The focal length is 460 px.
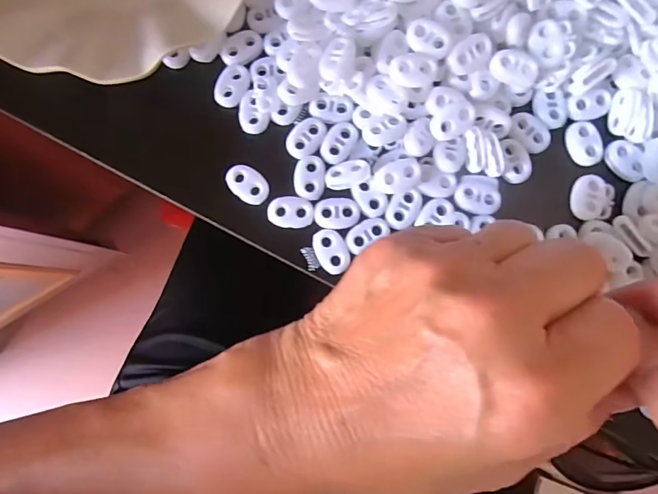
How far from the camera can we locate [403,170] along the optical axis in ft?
0.74

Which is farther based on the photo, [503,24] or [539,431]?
[503,24]

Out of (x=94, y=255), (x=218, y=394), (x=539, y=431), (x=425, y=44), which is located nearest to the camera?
(x=539, y=431)

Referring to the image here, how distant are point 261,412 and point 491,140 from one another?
0.17 meters

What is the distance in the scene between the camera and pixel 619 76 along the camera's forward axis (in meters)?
0.24

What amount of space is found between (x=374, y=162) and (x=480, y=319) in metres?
0.13

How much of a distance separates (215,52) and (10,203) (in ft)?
1.93

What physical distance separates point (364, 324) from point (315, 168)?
0.11m

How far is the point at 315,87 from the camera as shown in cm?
22.8

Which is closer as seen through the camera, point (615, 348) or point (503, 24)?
point (615, 348)

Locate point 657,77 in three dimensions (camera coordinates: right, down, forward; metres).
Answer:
(0.157, -0.081, 0.229)

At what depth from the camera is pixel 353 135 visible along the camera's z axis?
233mm

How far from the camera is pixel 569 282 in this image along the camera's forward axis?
0.14m

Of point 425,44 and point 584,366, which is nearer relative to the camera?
point 584,366

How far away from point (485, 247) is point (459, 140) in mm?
101

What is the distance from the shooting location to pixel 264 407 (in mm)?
150

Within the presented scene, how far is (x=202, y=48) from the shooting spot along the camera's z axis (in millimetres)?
231

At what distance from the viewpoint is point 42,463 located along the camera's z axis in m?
0.16

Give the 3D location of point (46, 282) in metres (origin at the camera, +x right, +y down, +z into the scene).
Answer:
(-0.489, 0.061, 0.765)

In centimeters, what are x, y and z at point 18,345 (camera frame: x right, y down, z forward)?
(-69.0, 21.9, 98.0)

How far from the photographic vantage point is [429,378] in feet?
0.43

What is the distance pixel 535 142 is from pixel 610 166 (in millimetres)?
40

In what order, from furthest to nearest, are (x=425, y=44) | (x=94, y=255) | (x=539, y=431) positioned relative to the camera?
(x=94, y=255) > (x=425, y=44) > (x=539, y=431)
